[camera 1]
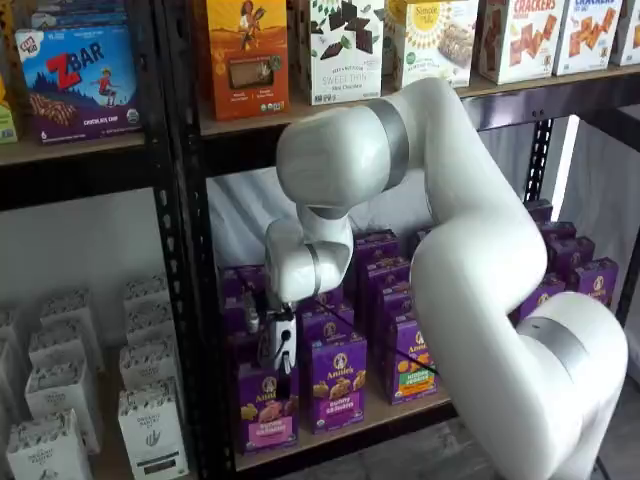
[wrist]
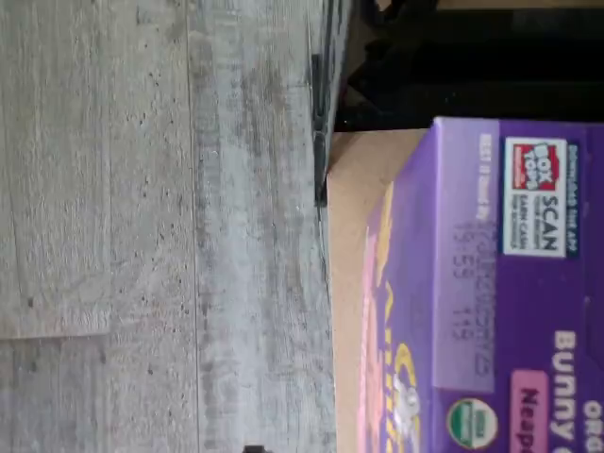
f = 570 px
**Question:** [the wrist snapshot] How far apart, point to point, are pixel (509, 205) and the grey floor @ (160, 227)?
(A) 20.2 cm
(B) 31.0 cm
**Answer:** B

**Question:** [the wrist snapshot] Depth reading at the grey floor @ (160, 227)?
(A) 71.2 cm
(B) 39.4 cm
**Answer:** B

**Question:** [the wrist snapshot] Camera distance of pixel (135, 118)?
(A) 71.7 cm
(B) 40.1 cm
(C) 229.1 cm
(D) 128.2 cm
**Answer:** B

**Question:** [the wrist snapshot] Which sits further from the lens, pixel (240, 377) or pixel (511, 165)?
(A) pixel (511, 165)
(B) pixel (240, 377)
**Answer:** B

